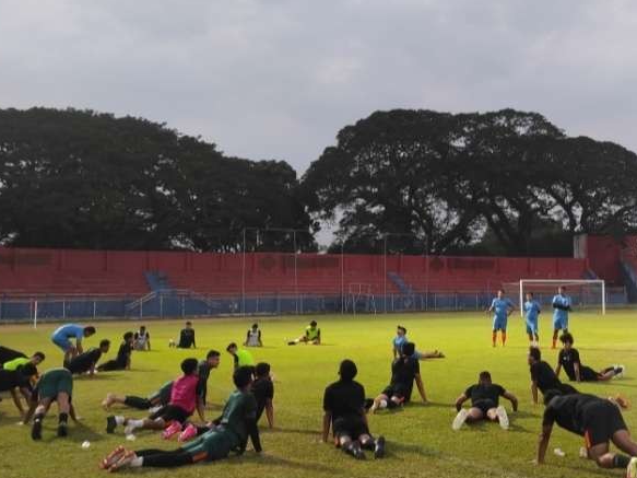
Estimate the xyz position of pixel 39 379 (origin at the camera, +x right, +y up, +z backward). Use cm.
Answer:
(-429, -219, -1230)

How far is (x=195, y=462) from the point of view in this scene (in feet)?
29.5

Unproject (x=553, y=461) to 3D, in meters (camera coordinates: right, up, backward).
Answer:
(2.76, -2.62, -8.52)

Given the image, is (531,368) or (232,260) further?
(232,260)

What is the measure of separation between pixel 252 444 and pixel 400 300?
52.5 metres

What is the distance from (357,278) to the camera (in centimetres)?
6744

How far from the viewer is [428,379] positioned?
16.2 meters

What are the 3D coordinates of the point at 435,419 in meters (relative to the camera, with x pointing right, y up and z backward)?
(1.81, -2.79, -11.43)

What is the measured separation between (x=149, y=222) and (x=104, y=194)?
232 inches

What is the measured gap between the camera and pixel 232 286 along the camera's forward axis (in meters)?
61.7

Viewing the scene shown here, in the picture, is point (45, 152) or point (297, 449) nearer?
point (297, 449)

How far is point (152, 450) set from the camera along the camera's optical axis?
9132 mm

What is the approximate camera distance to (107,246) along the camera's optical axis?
7039 cm

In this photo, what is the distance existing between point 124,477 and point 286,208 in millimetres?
71165

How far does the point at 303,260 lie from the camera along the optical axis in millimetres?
66977

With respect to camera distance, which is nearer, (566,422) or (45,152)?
(566,422)

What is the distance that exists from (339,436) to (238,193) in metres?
66.8

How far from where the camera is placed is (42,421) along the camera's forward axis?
11473mm

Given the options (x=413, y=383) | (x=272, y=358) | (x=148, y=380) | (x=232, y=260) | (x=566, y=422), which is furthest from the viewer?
(x=232, y=260)

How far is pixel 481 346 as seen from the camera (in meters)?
24.8

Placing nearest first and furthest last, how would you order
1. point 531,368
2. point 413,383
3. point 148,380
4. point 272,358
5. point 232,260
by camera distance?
point 531,368
point 413,383
point 148,380
point 272,358
point 232,260

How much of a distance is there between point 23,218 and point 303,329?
120 ft

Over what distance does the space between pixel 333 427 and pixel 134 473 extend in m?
2.52
